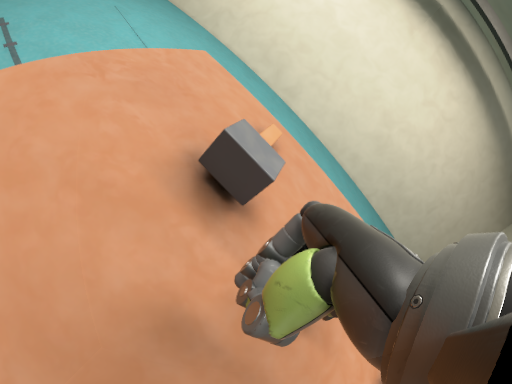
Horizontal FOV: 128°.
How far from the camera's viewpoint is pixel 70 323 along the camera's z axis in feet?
0.338

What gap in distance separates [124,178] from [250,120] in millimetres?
317

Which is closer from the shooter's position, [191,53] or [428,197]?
[191,53]

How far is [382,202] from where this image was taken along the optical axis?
4394 mm

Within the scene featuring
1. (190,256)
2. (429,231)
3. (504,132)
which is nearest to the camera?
(190,256)

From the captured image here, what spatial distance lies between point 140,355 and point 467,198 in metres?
5.875

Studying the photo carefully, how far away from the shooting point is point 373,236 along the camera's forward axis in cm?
7.8

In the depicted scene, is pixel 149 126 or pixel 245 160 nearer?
pixel 245 160

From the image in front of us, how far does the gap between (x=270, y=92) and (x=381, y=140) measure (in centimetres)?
227.2

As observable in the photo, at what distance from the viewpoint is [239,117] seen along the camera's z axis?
43.5 centimetres

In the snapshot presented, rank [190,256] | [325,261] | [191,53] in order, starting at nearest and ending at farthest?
[325,261] < [190,256] < [191,53]

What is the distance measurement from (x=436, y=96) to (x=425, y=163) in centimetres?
134.7

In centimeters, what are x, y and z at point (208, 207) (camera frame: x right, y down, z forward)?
(-5.4, 1.8, 25.7)

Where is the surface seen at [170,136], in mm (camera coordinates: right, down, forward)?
(-110, -71, 276)

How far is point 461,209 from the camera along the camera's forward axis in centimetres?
371.4

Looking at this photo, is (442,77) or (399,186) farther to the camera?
(399,186)

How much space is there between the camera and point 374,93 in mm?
3478

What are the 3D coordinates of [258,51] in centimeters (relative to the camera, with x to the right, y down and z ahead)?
(4.7, -266.3, 379.3)

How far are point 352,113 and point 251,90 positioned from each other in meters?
1.924

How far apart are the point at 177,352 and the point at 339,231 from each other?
158mm

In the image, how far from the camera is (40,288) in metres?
0.099

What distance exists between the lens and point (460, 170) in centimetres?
340.0

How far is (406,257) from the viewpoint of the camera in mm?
64
